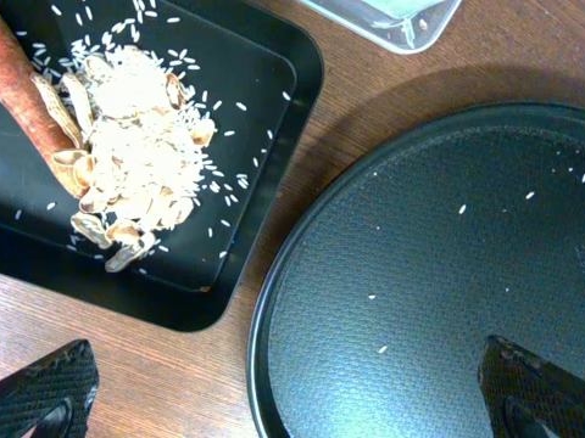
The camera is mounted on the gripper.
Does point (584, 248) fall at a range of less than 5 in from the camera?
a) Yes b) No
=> b
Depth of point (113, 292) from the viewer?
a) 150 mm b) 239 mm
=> b
